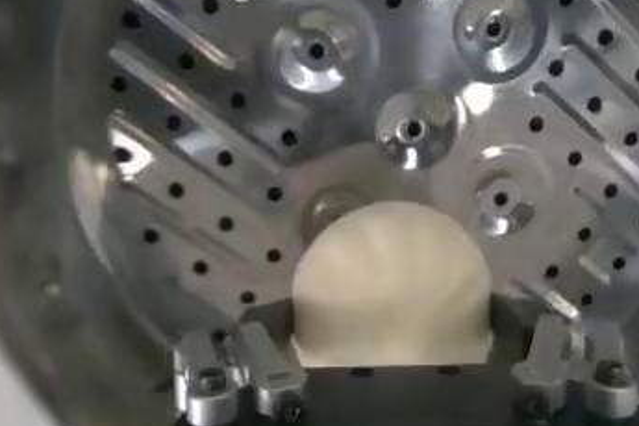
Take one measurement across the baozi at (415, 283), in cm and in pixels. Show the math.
Real size ~ 7.4 cm
Edge pixels: (293, 283), (491, 283)
Size in pixels = 491 - 293 = 198 px
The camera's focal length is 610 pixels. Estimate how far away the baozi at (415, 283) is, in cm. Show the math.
Depth = focal length * real size / size in pixels = 610 * 7.4 / 198 = 22.8 cm
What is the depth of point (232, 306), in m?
0.262
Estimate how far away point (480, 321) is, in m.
0.229
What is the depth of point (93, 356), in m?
0.210
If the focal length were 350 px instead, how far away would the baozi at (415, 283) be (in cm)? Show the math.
Depth = focal length * real size / size in pixels = 350 * 7.4 / 198 = 13.1 cm
